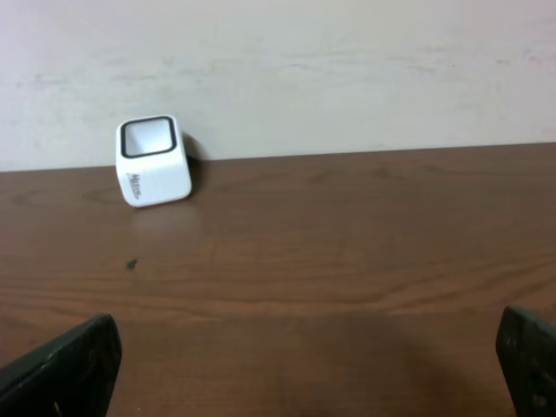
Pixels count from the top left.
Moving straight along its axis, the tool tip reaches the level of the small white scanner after 37.6 cm.
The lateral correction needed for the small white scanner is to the left.
